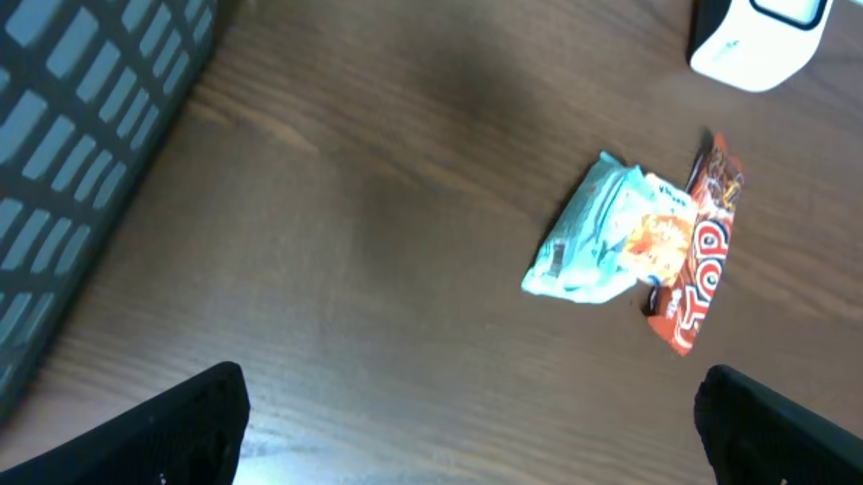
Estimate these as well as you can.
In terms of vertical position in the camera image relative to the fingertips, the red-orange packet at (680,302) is further up.
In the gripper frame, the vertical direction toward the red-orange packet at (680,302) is down.
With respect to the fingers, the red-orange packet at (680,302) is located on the right.
